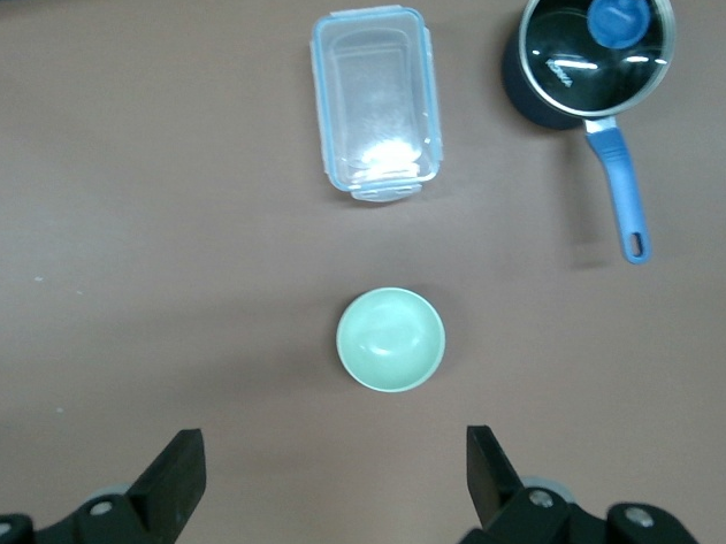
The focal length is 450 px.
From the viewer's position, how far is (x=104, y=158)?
0.606 meters

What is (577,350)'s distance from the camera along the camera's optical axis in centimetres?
61.5

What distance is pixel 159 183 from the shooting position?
608 millimetres

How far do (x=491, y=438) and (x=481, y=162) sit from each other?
517mm

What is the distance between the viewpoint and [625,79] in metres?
0.522

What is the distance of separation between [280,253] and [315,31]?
282mm

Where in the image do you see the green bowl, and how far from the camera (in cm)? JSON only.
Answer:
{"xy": [389, 339], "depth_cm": 61.5}

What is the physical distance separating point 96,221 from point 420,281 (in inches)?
17.96

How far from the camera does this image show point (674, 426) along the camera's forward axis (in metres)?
0.620

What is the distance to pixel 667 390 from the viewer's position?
2.023 feet

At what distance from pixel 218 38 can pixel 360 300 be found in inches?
15.63

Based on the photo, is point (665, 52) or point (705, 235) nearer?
point (665, 52)

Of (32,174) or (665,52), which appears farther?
(32,174)

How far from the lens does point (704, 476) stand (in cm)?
62.5

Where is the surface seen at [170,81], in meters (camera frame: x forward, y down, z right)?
(0.596, -0.257, -0.258)

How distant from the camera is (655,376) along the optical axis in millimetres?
615

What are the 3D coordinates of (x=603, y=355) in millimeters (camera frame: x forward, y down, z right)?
(615, 117, 336)

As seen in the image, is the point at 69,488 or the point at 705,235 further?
the point at 69,488
